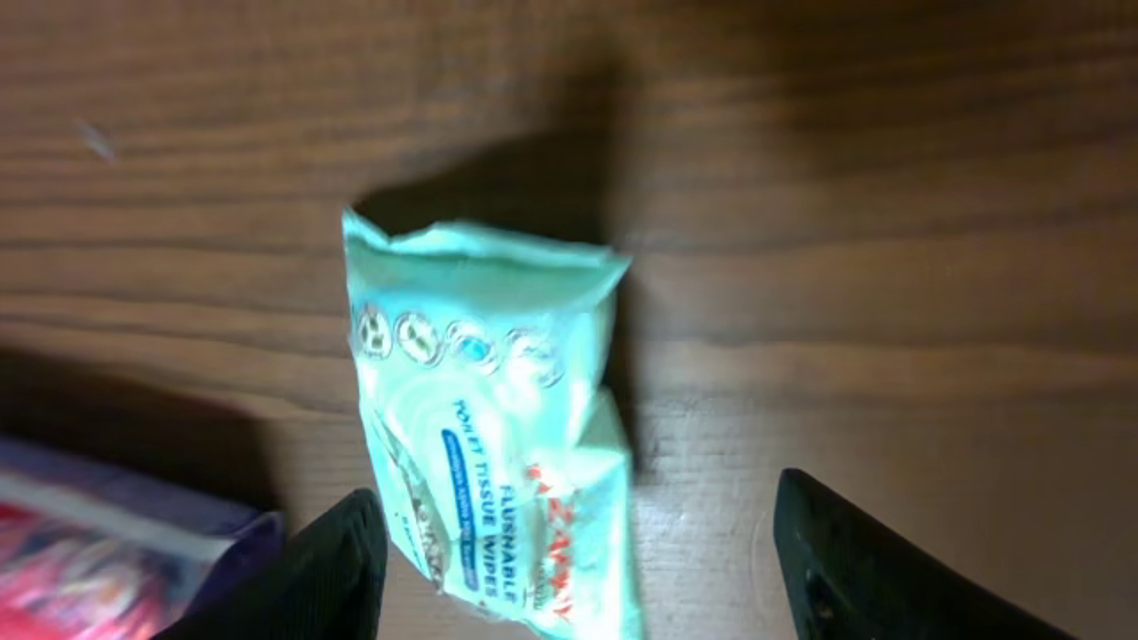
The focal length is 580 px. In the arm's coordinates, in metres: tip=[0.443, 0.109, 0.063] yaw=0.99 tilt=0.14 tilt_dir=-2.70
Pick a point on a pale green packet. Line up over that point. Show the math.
Pale green packet: pixel (484, 301)
Where the gripper would land: (582, 422)
Offset right in the picture: about -0.020 m
Offset up in the picture: about 0.027 m
Picture right, in the arm's axes = (cos(yaw), sin(yaw)) = (cos(0.99), sin(0.99)) = (0.549, 0.836)
Picture up, in the arm's axes = (-sin(yaw), cos(yaw)) = (-0.836, 0.549)
Move = offset right * picture right + offset up * picture up = -0.020 * (0.549, 0.836) + 0.027 * (-0.836, 0.549) = (-0.034, -0.002) m
New position = tip + move = (0.443, 0.109) + (-0.034, -0.002) = (0.409, 0.107) m
Distance to move = sqrt((-0.034)^2 + (-0.002)^2) = 0.034 m
Already lined up (within 0.02 m)? 0.034 >= 0.02, so no
